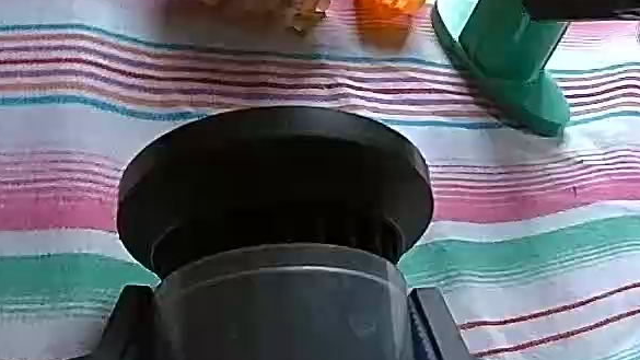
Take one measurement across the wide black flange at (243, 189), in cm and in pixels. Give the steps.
Physical size ≈ 5.1 cm
Opposite edges: (117, 198), (430, 177)
Size in pixels = sqrt((430 - 117)^2 + (198 - 177)^2) = 314 px
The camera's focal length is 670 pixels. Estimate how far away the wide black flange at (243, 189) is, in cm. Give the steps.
Distance from the camera = focal length * physical size / size in pixels = 670 * 5.1 / 314 = 10.9 cm
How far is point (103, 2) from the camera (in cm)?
20.3
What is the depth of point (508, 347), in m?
0.15
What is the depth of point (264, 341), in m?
0.09
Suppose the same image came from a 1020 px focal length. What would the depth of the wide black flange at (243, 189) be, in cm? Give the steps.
Distance from the camera = focal length * physical size / size in pixels = 1020 * 5.1 / 314 = 16.6 cm
